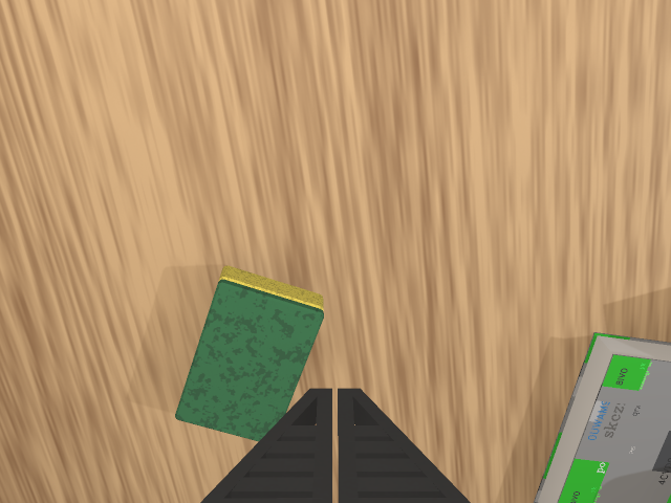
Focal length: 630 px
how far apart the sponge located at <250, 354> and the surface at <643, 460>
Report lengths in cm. 23.2 cm.
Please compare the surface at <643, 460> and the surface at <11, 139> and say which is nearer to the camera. The surface at <11, 139>.
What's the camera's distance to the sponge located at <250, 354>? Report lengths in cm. 32.6 cm.
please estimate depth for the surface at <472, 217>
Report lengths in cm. 32.9 cm.
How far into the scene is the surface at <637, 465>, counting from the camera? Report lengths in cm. 36.2 cm.
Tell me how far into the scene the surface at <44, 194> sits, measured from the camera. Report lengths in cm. 31.6 cm.
